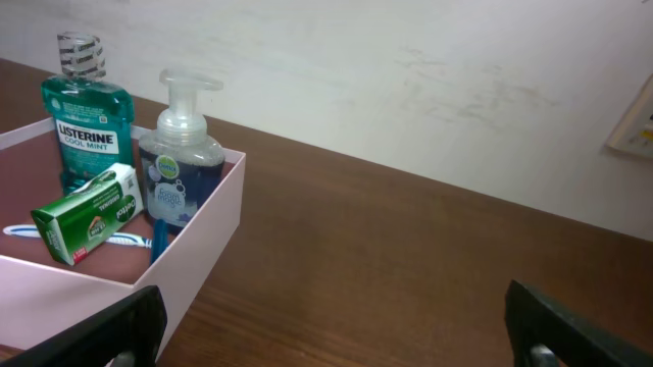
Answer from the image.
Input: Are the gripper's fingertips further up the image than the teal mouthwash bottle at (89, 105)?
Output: no
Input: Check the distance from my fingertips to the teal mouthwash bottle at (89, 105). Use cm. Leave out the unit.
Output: 31.4
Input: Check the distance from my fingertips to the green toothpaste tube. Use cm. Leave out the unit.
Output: 27.4
